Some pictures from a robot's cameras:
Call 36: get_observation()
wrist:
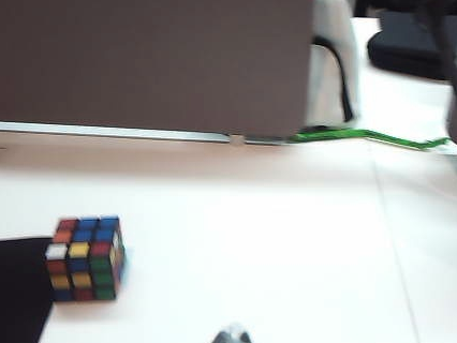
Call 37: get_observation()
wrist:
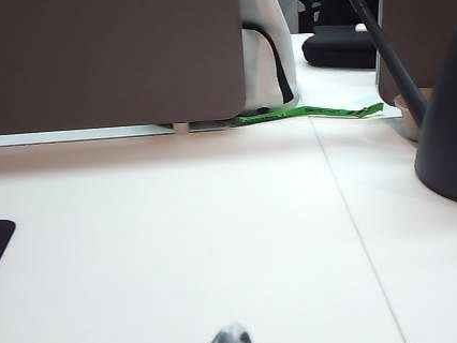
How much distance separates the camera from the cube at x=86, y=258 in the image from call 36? 0.463 m.
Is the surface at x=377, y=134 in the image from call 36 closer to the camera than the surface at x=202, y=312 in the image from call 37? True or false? False.
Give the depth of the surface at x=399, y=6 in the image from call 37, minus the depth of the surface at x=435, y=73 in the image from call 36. -0.286 m.
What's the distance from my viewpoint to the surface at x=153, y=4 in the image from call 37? 0.656 m.
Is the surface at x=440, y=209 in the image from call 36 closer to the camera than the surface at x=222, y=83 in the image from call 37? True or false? True.
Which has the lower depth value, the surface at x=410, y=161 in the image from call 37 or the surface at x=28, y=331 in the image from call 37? The surface at x=28, y=331 in the image from call 37.
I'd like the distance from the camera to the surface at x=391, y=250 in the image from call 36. 0.537 m.
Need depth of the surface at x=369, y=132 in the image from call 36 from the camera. 0.742 m.
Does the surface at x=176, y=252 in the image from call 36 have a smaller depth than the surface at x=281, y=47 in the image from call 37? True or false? True.
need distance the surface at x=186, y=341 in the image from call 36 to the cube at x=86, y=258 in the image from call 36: 0.117 m.
